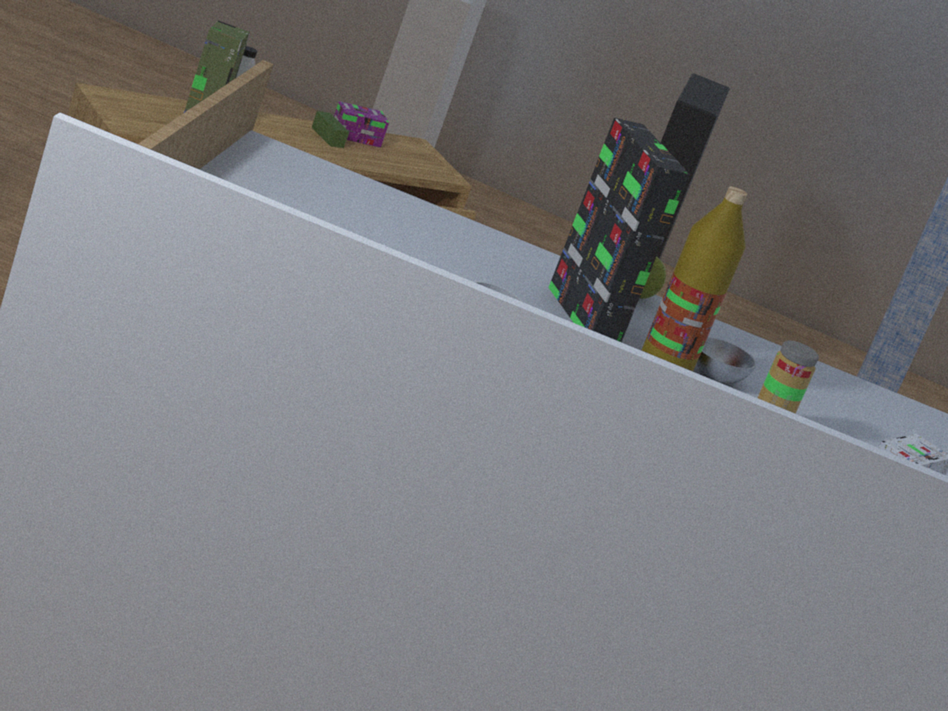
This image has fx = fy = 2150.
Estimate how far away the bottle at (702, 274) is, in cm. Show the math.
Real span ~ 8.7 cm
Edges: (676, 264), (729, 285)
Span in the image = sqrt((729 - 676)**2 + (285 - 264)**2) = 57 px
Depth = focal length * real span / span in the image = 2150 * 8.7 / 57 = 328.2 cm
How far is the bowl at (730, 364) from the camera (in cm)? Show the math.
Real span ~ 8.2 cm
Edges: (701, 352), (749, 373)
Span in the image = sqrt((749 - 701)**2 + (373 - 352)**2) = 52 px
Depth = focal length * real span / span in the image = 2150 * 8.2 / 52 = 339.0 cm
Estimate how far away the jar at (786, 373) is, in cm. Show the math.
Real span ~ 6.1 cm
Edges: (771, 367), (808, 383)
Span in the image = sqrt((808 - 771)**2 + (383 - 367)**2) = 40 px
Depth = focal length * real span / span in the image = 2150 * 6.1 / 40 = 327.9 cm
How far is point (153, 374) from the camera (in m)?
2.78
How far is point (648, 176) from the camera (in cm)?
326.7
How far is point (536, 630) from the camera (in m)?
2.79
